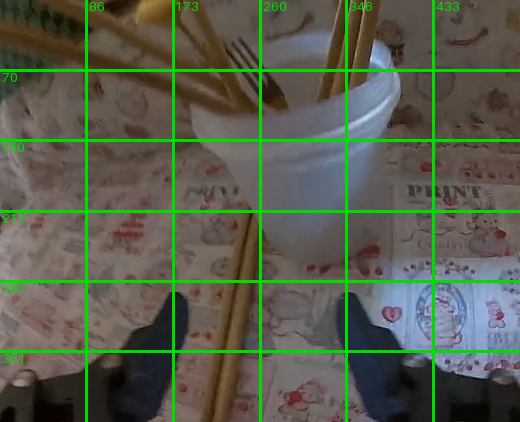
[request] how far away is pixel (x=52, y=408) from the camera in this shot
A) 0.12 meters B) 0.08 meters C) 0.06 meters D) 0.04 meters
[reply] C
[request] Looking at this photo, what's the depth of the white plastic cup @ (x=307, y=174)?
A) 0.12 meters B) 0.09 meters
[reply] A
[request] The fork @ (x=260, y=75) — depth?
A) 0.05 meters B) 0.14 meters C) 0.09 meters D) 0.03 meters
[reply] B
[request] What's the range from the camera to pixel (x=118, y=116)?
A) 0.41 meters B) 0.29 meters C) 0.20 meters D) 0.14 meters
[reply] B
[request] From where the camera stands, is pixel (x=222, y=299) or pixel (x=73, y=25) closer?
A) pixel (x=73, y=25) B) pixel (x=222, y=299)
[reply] B
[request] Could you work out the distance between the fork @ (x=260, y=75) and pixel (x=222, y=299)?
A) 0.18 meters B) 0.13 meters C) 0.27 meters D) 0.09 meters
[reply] B
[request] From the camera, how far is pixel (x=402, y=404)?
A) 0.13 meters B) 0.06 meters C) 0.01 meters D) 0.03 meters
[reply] B
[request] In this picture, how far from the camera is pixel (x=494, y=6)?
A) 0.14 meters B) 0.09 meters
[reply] A
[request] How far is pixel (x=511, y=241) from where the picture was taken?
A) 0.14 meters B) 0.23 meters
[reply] A
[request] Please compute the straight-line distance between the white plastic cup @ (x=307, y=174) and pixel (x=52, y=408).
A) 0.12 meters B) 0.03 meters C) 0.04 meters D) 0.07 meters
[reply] A
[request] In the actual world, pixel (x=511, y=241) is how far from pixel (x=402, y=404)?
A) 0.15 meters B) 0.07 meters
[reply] A
